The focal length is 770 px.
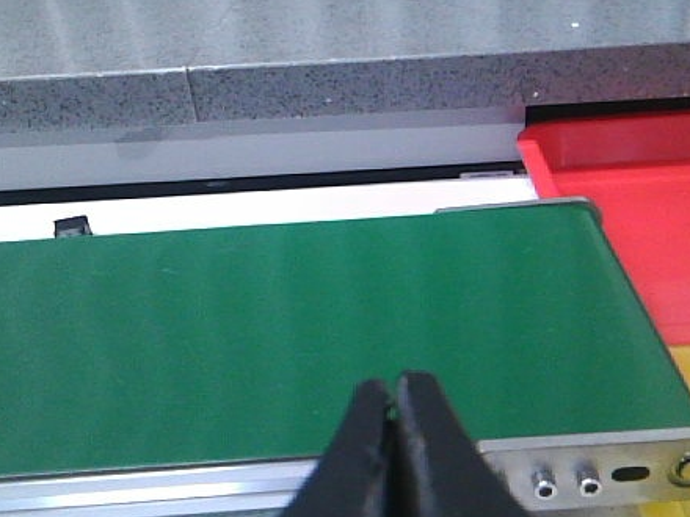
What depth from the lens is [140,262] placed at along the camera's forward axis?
1.149ft

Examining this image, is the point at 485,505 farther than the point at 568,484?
No

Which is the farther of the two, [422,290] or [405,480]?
[422,290]

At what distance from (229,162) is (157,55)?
0.086m

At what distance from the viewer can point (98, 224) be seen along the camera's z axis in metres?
0.535

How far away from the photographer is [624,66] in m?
0.485

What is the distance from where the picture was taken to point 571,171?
0.534m

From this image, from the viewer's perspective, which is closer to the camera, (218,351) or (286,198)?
(218,351)

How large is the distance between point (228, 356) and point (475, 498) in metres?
0.218

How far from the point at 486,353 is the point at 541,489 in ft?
0.178

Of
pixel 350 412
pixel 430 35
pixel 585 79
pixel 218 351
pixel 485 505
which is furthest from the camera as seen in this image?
pixel 430 35

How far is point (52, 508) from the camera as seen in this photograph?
0.253m

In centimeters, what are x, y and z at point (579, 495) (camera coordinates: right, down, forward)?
(7.2, 7.3, 23.8)

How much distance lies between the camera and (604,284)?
12.04 inches

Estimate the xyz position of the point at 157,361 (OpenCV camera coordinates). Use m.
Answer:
(-0.069, 0.038, 0.291)

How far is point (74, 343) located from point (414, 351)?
0.131 m

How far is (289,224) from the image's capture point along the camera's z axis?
1.203 feet

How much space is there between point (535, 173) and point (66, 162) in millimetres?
327

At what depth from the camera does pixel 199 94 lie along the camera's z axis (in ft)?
1.678

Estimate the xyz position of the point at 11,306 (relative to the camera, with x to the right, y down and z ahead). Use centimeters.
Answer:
(-13.7, 1.9, 33.1)

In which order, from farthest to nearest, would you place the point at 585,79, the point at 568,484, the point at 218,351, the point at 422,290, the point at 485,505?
the point at 585,79, the point at 422,290, the point at 218,351, the point at 568,484, the point at 485,505

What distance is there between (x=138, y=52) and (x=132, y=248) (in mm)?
230

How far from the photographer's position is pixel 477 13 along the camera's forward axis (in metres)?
0.561
